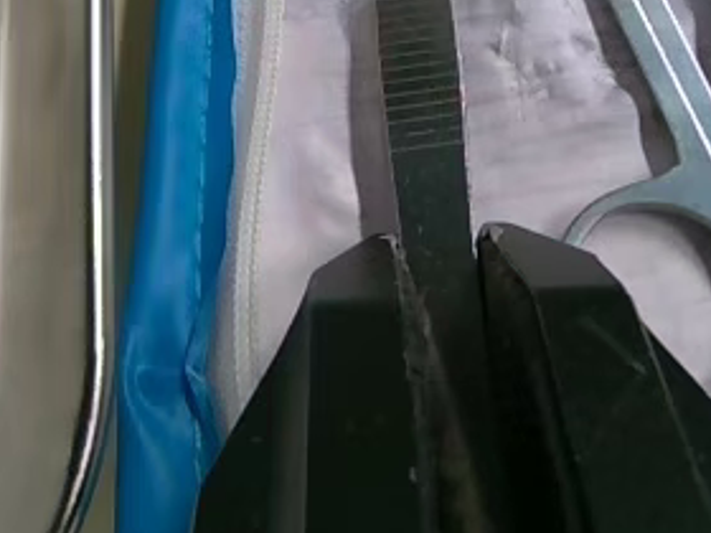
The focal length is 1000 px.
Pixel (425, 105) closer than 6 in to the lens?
yes
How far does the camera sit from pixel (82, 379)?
Somewhere near 4 in.
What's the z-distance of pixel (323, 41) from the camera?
I'd say 5 in.
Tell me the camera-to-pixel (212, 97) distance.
Close to 5 in.
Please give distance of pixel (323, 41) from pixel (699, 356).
The distance is about 2 in.
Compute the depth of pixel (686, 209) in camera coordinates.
Depth: 4 in.
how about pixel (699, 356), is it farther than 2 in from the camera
yes
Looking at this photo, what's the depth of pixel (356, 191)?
Somewhere near 4 in.
